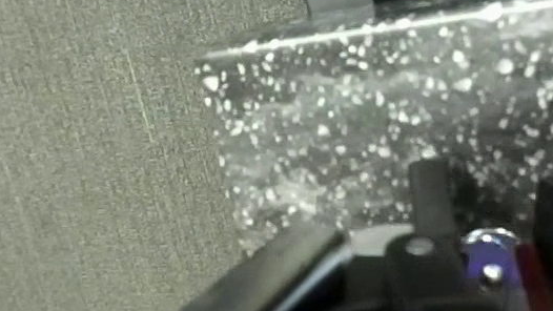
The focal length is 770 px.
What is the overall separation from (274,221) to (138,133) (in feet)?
3.565

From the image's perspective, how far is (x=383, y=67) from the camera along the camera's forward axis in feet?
0.568

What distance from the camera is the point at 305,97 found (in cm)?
18.3

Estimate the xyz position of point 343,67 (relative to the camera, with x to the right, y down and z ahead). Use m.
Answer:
(0.016, -0.020, 0.177)

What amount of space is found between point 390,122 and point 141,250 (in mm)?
1194

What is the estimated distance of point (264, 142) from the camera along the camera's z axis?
0.628 ft

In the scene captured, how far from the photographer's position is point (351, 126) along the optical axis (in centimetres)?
18.0

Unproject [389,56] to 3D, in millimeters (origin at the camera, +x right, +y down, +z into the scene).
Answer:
(26, -23, 172)

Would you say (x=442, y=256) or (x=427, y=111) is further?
(x=427, y=111)

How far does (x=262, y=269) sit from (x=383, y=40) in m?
0.072

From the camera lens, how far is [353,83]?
177 millimetres

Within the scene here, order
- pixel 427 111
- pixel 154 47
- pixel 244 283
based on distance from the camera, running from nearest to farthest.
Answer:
pixel 244 283
pixel 427 111
pixel 154 47

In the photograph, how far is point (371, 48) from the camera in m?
0.173

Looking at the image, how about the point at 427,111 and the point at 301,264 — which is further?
the point at 427,111

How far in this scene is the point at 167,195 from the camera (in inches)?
50.21

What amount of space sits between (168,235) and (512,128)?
3.828ft

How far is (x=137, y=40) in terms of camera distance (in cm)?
120.5

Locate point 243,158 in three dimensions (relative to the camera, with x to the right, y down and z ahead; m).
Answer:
(-0.008, 0.001, 0.195)

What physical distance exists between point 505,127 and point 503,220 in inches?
0.83

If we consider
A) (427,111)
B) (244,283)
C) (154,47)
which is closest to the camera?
(244,283)

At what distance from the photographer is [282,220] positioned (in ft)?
0.638
